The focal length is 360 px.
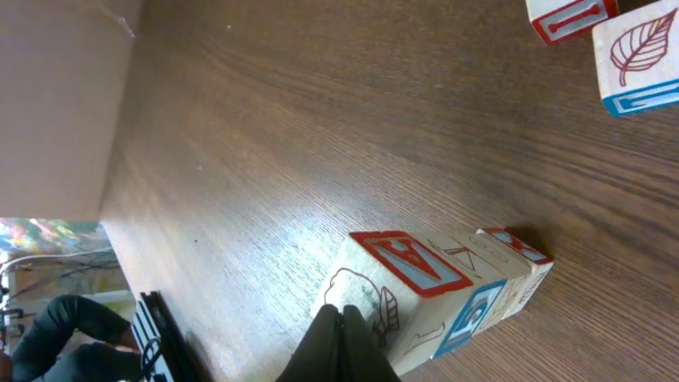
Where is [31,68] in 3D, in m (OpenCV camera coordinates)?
(-0.517, -0.207, 0.601)

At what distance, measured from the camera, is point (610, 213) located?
158 millimetres

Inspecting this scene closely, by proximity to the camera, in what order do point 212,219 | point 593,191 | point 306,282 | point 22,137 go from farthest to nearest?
1. point 22,137
2. point 212,219
3. point 306,282
4. point 593,191

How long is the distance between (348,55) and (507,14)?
0.120 meters

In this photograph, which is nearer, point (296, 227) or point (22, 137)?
point (296, 227)

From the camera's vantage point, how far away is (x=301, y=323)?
0.955 feet

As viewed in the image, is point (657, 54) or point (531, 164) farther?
point (531, 164)

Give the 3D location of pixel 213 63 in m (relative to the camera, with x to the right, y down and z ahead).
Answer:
(-0.154, -0.156, 0.439)

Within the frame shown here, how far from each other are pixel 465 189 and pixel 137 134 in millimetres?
590

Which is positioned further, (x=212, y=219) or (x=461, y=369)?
(x=212, y=219)

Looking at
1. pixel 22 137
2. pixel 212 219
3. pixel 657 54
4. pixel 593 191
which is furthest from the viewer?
pixel 22 137

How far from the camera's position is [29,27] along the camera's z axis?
0.580 metres

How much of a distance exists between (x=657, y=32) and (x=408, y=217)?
5.70 inches

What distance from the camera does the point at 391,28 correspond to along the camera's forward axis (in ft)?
0.826

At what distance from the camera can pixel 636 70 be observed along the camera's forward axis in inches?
5.15

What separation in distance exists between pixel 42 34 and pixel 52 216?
0.340 m

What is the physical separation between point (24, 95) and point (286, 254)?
614 millimetres

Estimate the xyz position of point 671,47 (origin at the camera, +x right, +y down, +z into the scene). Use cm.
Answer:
(11.7, -5.1, 12.5)

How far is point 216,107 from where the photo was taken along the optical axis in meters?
0.422

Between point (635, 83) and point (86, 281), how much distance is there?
8.207 ft

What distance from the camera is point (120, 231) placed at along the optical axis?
63.7 centimetres

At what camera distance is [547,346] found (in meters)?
0.170

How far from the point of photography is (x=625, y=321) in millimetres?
151
